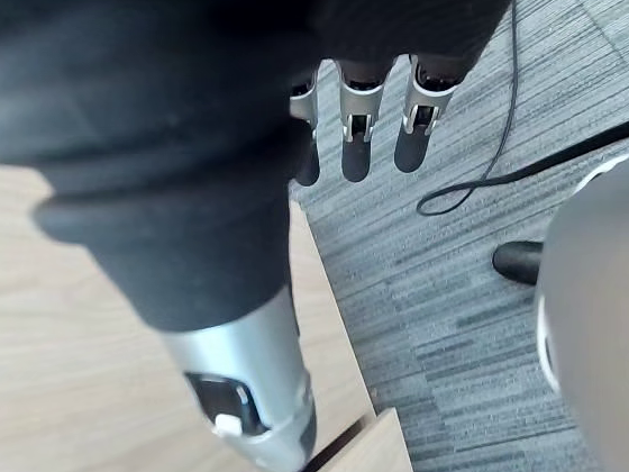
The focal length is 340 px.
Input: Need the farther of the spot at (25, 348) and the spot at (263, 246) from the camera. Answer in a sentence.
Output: Of the spot at (25, 348) and the spot at (263, 246), the one with the larger depth is the spot at (25, 348).
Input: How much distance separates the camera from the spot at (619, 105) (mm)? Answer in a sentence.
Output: The distance from the camera to the spot at (619, 105) is 506 mm.
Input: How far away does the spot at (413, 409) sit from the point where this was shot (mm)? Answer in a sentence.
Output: The distance from the camera to the spot at (413, 409) is 596 mm.
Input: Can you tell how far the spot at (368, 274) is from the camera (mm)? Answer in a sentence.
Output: The spot at (368, 274) appears at a camera distance of 673 mm.
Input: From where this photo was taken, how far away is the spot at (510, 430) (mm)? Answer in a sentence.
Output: The spot at (510, 430) is at a depth of 519 mm.
